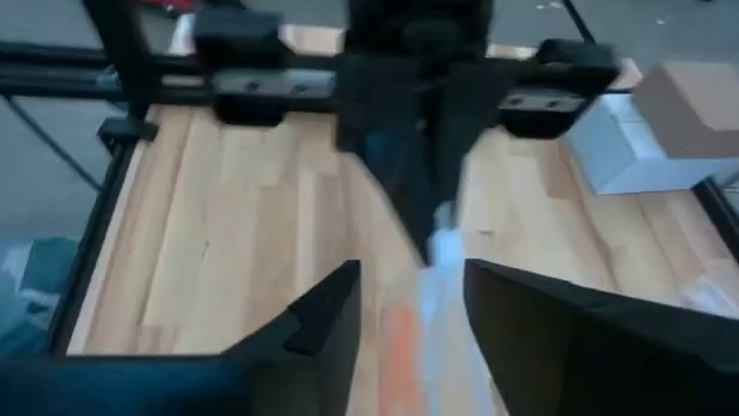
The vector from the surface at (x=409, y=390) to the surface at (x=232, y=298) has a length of 182 mm.
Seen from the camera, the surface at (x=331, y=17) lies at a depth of 1963 mm.
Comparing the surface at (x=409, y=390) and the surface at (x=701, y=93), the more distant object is the surface at (x=701, y=93).
